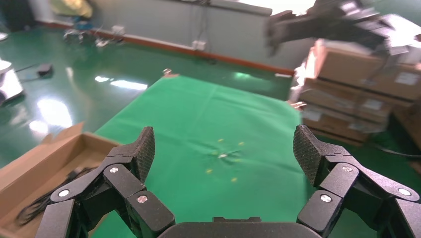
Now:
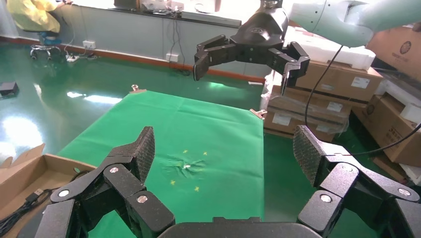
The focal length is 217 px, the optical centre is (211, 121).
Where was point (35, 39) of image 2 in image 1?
[68, 24]
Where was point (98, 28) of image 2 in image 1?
[128, 13]
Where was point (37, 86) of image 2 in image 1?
[70, 69]
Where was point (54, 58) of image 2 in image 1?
[85, 42]
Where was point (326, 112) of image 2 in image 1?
[362, 110]
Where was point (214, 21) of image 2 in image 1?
[244, 9]
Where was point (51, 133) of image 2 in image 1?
[81, 114]
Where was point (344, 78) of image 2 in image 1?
[387, 72]
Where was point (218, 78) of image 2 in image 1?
[245, 69]
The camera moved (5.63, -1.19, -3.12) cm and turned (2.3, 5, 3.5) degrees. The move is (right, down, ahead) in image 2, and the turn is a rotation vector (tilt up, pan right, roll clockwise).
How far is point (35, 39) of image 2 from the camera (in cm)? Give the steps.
Same point in image 1: (68, 24)
Lens distortion: small
Corrected for the turn = (68, 24) rotated by (-2.3, -5, -3.5) degrees = (36, 38)
Shift in x = 36 - 35 = 1 px, too small to triangulate
Depth by eye ≈ 345.9 cm
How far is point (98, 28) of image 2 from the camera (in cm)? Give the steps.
Same point in image 1: (128, 13)
Lens distortion: small
Corrected for the turn = (128, 13) rotated by (-2.3, -5, -3.5) degrees = (101, 26)
Shift in x = 101 - 98 = 3 px, too small to triangulate
Depth by eye ≈ 320.7 cm
